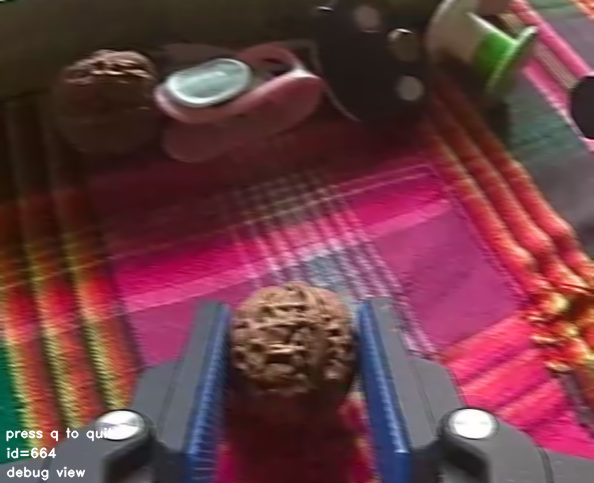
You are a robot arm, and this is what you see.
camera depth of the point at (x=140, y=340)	128 millimeters
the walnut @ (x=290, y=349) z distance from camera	106 millimeters
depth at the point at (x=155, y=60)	153 millimeters
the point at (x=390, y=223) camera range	156 millimeters
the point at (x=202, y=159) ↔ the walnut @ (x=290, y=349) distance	72 millimeters
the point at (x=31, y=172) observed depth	148 millimeters
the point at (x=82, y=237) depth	140 millimeters
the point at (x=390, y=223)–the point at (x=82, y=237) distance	82 millimeters
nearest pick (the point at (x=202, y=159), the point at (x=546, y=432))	The point at (x=546, y=432)
